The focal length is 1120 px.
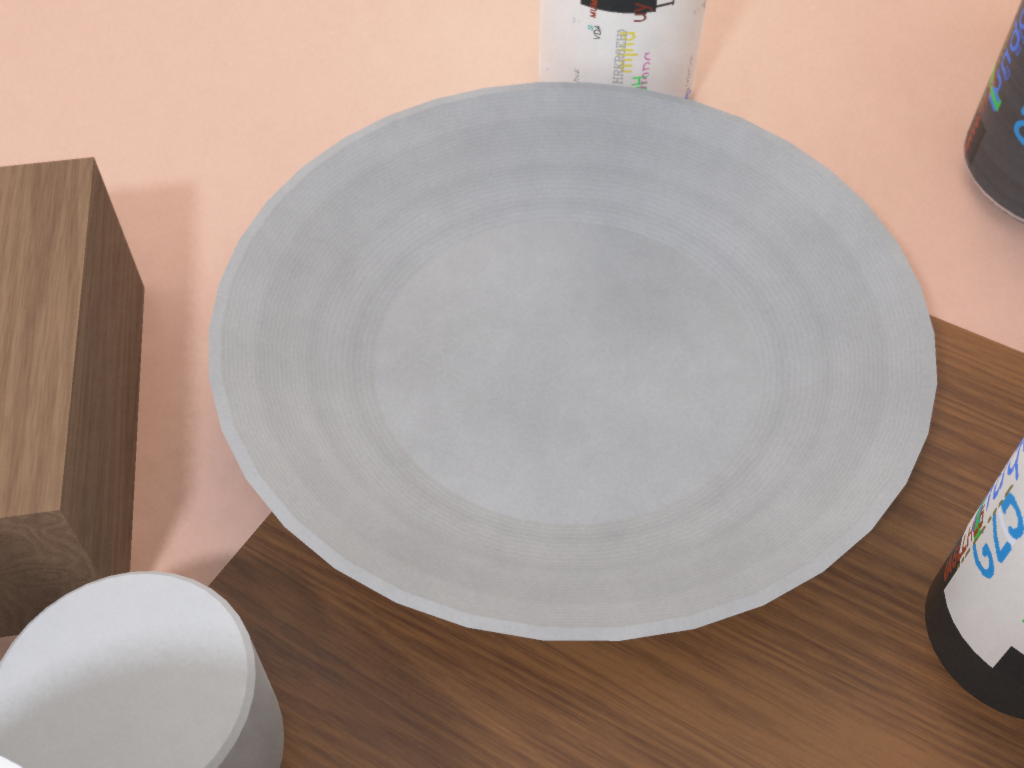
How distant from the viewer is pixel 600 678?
0.842ft

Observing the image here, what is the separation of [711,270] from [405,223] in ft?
0.30

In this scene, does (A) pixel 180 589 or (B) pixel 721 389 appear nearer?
(A) pixel 180 589

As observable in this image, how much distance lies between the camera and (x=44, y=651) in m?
0.22

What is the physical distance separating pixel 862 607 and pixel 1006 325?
0.351ft

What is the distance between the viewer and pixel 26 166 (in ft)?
0.95

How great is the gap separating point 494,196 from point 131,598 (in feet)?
0.55

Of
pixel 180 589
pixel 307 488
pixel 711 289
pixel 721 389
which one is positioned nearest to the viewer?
pixel 180 589

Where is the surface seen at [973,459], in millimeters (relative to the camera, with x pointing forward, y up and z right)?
(293, -20, 121)

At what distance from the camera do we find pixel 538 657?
0.852 feet

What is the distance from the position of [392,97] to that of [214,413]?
140 mm

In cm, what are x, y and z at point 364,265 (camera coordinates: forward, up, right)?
(32.3, 3.4, -4.2)

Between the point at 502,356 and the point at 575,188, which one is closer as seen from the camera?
the point at 502,356

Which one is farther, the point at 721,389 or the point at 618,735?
the point at 721,389

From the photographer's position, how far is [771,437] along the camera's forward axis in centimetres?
28.9

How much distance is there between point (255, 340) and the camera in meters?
0.29

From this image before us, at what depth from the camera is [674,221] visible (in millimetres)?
336

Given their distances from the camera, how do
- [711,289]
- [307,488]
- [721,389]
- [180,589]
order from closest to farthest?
[180,589], [307,488], [721,389], [711,289]

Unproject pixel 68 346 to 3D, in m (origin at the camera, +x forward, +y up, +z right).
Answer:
(0.253, 0.008, -0.100)

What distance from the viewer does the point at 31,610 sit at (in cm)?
25.7

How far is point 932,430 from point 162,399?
208 mm

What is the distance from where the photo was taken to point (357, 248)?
1.062 ft

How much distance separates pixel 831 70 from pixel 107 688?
1.018 ft
